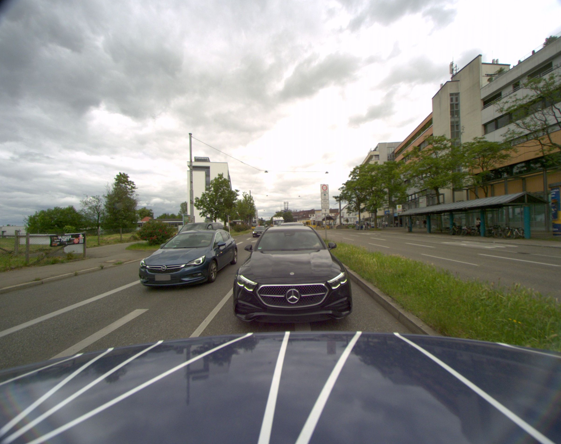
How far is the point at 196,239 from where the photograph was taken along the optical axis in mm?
6804

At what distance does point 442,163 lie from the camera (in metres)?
25.8

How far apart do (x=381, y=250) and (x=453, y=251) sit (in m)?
4.15

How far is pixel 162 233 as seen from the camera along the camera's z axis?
624 inches

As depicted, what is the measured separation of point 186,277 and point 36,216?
52.3m

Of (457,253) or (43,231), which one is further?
(43,231)

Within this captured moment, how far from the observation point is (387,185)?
3438 centimetres

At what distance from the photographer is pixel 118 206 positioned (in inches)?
1876

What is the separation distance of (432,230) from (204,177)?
68.7 m

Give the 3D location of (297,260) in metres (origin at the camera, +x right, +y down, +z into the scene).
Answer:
(0.34, 0.73, 3.99)

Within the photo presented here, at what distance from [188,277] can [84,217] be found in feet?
178

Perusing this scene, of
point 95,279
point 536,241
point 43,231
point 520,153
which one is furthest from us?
point 43,231

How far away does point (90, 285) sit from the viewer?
22.0ft

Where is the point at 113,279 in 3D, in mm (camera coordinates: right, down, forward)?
(-5659, 1936, 7368)

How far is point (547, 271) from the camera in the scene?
7067mm

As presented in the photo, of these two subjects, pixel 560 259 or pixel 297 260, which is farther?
pixel 560 259

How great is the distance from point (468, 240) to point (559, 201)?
5832 mm

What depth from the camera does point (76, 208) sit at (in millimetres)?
43003

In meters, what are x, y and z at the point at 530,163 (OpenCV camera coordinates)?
(28.77, -6.74, 23.36)

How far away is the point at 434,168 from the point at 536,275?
25.0 m

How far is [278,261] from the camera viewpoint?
12.7ft

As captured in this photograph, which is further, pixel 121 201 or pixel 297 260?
pixel 121 201

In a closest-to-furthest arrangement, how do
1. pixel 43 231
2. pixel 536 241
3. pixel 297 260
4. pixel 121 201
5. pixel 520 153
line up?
pixel 297 260 < pixel 536 241 < pixel 520 153 < pixel 43 231 < pixel 121 201
